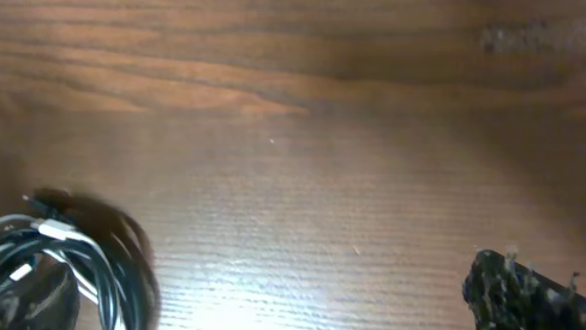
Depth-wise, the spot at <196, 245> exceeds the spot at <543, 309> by 16.3cm.
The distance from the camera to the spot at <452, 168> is 23.0cm.
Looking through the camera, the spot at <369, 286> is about 22.9cm away.
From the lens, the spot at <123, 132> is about 24.6cm away.
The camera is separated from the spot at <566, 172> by 22.5cm.
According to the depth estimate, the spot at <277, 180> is 23.7cm from the camera.
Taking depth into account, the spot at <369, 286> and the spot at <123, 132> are 18.0cm apart.
